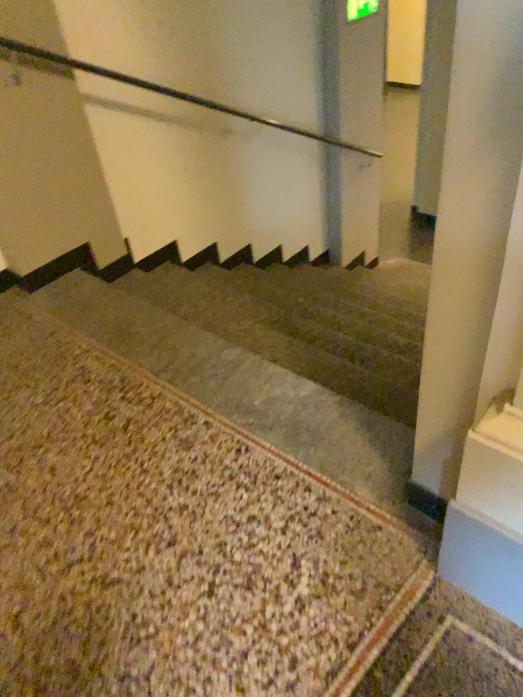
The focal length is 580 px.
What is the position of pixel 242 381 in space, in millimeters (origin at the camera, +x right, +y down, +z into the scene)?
(-62, 139, 1996)

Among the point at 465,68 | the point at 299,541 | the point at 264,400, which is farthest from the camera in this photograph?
the point at 264,400

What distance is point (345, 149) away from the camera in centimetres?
414

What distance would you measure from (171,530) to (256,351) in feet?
3.03

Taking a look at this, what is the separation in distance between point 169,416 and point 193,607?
664mm

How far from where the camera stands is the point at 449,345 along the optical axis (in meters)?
1.13

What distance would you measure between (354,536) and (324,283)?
101 inches

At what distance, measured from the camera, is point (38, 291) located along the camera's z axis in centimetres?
261

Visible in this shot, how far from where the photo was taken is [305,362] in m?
2.28

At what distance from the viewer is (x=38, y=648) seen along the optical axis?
1362 millimetres

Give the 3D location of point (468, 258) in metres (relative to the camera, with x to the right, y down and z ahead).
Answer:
(0.36, -0.14, 0.99)

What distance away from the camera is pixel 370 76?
3.96 m

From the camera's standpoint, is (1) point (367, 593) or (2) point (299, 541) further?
(2) point (299, 541)

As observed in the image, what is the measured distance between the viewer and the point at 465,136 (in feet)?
2.94

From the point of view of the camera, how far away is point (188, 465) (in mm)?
1736

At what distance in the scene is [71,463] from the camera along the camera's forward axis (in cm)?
180

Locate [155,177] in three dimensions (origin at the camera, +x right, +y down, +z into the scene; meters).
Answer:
(-0.56, -0.88, 3.09)

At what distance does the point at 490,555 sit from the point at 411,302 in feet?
8.67

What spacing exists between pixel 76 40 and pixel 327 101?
1.96 m

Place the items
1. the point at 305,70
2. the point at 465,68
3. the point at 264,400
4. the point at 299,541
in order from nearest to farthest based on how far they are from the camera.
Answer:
the point at 465,68
the point at 299,541
the point at 264,400
the point at 305,70

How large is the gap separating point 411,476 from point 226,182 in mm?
2546

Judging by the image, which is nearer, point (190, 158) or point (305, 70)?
point (190, 158)

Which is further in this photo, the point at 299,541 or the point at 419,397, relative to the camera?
the point at 299,541
